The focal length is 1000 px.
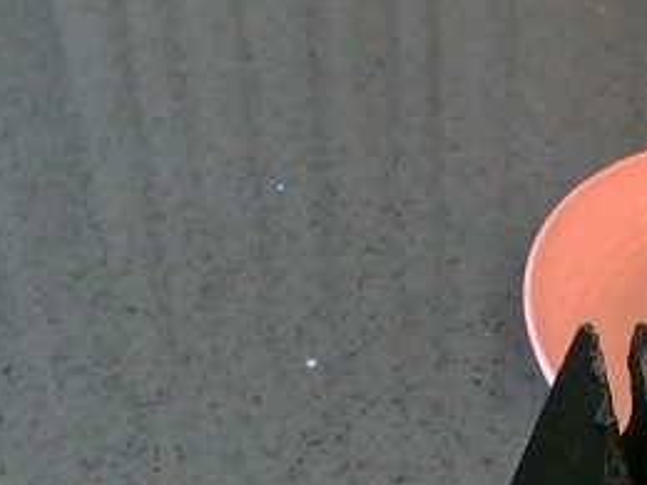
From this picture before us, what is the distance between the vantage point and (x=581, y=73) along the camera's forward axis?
0.483 metres

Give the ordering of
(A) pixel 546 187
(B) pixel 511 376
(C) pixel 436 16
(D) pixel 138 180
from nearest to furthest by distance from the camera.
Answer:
(B) pixel 511 376
(A) pixel 546 187
(D) pixel 138 180
(C) pixel 436 16

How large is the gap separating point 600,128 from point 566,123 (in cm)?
1.6

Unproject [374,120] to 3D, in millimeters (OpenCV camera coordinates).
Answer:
(24, -56, 459)

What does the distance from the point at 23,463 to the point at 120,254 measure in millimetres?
98

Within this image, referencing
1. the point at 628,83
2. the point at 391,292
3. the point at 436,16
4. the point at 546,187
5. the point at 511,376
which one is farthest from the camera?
the point at 436,16

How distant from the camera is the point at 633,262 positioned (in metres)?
0.348

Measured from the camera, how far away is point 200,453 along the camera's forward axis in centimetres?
31.2

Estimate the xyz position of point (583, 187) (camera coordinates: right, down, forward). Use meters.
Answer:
(0.094, -0.019, 0.352)

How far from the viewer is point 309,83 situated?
49.3 cm

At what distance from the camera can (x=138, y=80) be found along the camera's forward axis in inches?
19.99

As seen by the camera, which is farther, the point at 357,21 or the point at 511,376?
the point at 357,21

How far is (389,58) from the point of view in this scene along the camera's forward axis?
0.510 meters

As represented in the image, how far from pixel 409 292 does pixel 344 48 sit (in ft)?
0.664

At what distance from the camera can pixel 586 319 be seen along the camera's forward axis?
323 millimetres

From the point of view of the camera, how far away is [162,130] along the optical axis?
467mm

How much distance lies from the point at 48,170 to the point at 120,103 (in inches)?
2.32

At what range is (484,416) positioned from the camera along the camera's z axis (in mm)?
309

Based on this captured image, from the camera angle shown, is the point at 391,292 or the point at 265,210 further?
the point at 265,210

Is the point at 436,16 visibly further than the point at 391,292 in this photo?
Yes

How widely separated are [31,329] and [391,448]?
5.38 inches

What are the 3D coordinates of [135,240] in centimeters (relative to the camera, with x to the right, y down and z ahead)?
(-7.0, -0.2, 40.0)

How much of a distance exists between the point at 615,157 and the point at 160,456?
0.224 meters
